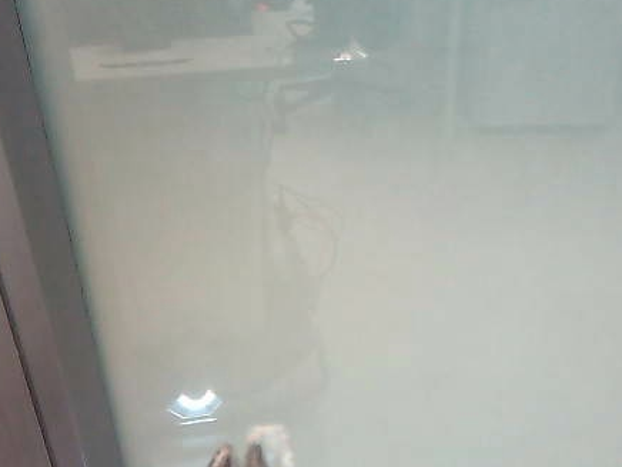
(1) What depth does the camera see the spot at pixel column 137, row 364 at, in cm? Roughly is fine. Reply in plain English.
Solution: The range from the camera to the spot at pixel column 137, row 364 is 52cm.
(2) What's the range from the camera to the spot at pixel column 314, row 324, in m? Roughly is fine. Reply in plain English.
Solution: The spot at pixel column 314, row 324 is at a depth of 0.50m.
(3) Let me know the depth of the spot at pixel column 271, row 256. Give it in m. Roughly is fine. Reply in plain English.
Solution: The spot at pixel column 271, row 256 appears at a camera distance of 0.47m.
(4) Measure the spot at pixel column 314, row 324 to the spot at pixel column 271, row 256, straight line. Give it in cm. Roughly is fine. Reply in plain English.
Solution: The distance from the spot at pixel column 314, row 324 to the spot at pixel column 271, row 256 is 7cm.
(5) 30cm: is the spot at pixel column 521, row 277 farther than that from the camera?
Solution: yes
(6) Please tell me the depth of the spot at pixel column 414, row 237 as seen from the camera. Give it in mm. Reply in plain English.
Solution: The spot at pixel column 414, row 237 appears at a camera distance of 458mm.
